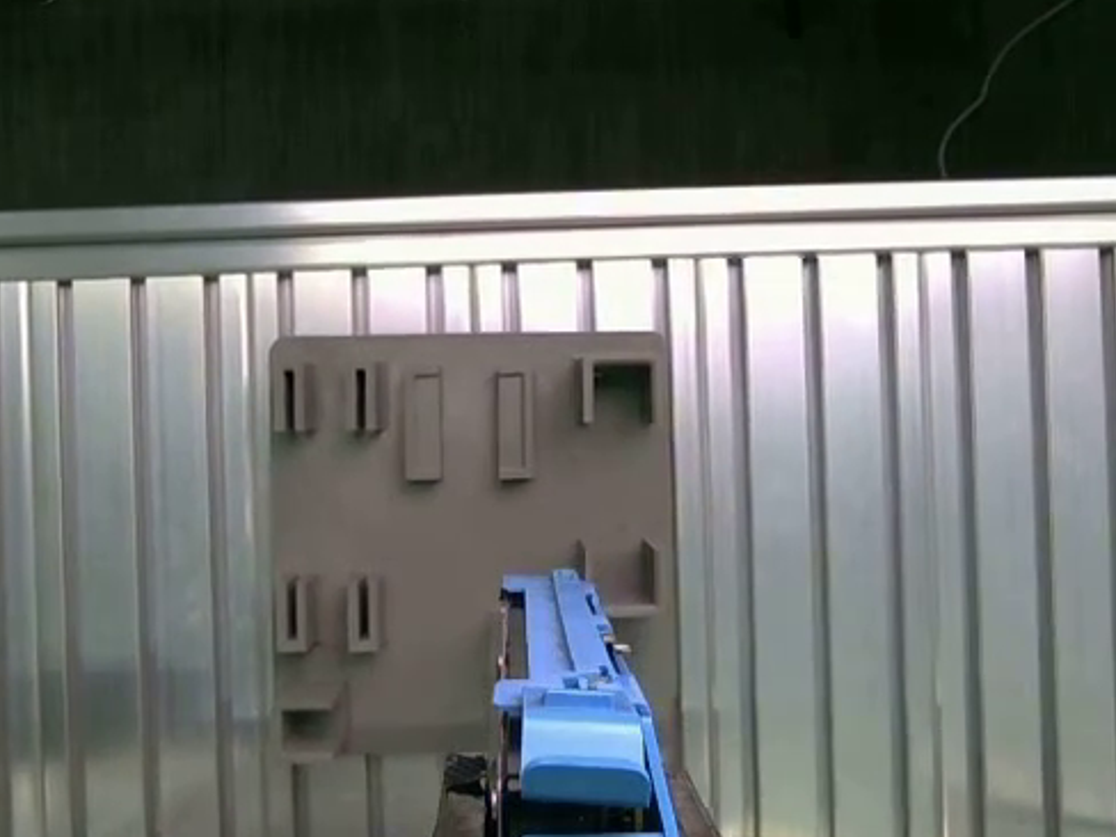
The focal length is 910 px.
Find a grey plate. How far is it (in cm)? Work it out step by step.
Location: (469, 520)
Edge pixels: (269, 550), (674, 536)
Apparent span = √((674 - 269)² + (550 - 536)²) = 405 px
Actual span ≈ 21.0 cm
Depth = focal length · actual span / apparent span = 910 · 21.0 / 405 = 47.2 cm
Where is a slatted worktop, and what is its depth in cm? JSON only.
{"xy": [879, 545], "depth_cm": 47.9}
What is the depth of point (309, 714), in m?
0.45
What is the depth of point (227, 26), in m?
1.29
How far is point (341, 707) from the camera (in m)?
0.46
